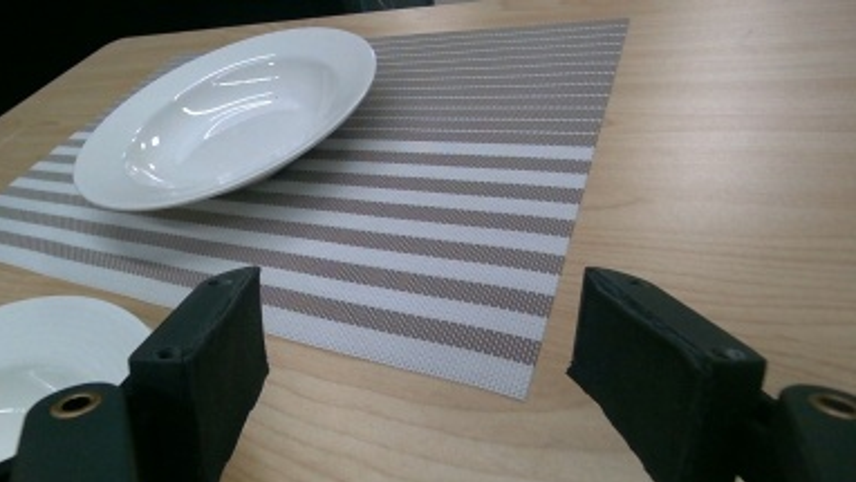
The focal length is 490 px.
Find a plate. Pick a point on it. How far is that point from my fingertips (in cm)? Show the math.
Where the fingertips would meet: pixel (418, 297), depth: about 11.2 cm
Plate: pixel (225, 119), depth: about 37.6 cm
Ahead = object depth - fingertip depth = 37.6 - 11.2 = 26.4 cm
Right of the fingertips: about -12.9 cm
Down from the fingertips: about -12.2 cm
Total distance = sqrt(ahead^2 + right^2 + down^2) = sqrt(26.4^2 + (-12.9)^2 + (-12.2)^2) = 31.8 cm
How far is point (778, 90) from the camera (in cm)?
24.9
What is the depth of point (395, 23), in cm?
43.9
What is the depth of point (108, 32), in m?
1.18
